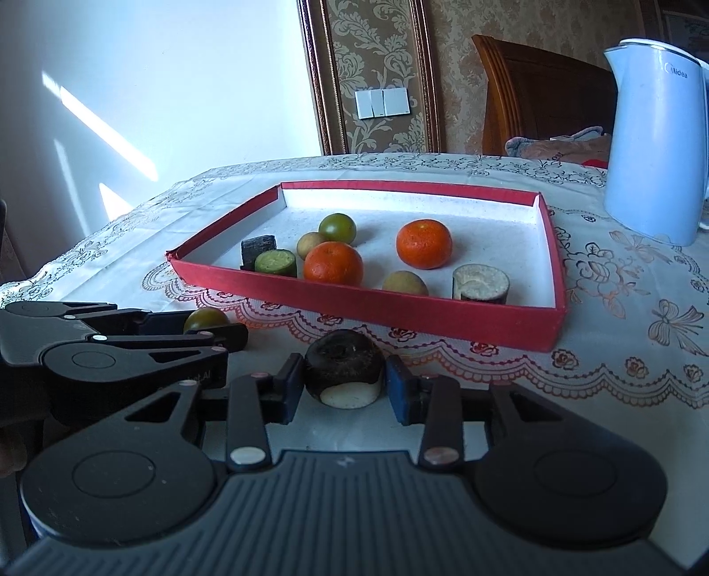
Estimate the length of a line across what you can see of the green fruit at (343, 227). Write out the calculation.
Physical span ≈ 3.3 cm
Edge pixels: (320, 224), (356, 230)
Apparent span = √((356 - 320)² + (230 - 224)²) = 36 px
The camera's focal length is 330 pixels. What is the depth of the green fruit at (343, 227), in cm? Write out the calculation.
Depth = focal length · physical span / apparent span = 330 · 3.3 / 36 = 30.2 cm
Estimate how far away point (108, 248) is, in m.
0.445
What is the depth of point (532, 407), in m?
0.070
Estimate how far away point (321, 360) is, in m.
0.135
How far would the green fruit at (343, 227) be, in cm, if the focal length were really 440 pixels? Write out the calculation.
Depth = focal length · physical span / apparent span = 440 · 3.3 / 36 = 40.3 cm
